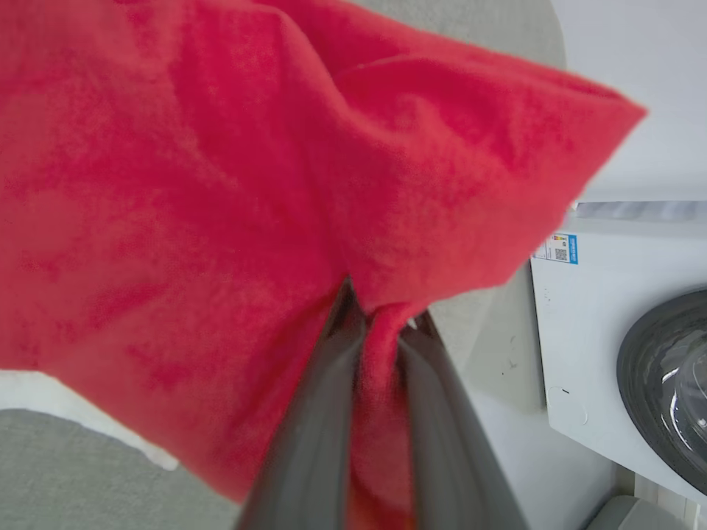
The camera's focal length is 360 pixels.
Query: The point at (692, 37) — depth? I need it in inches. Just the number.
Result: 15.4
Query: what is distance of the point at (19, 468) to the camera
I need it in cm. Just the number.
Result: 13.7
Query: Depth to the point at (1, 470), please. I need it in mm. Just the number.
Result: 134
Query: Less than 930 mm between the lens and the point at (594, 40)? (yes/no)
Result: Yes
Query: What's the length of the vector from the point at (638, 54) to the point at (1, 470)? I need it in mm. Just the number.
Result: 692
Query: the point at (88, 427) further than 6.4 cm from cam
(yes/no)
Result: Yes
